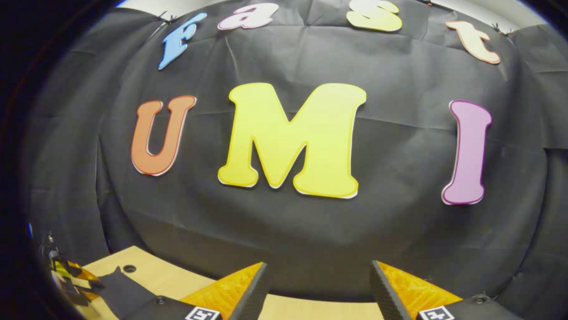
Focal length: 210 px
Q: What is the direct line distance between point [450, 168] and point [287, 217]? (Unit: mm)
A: 451 mm
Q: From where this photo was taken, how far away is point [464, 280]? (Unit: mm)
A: 369 mm
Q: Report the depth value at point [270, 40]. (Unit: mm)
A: 602 mm
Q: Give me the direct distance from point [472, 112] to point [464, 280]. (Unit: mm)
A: 668 mm
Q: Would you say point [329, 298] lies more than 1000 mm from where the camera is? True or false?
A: false
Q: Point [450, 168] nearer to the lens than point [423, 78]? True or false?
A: true
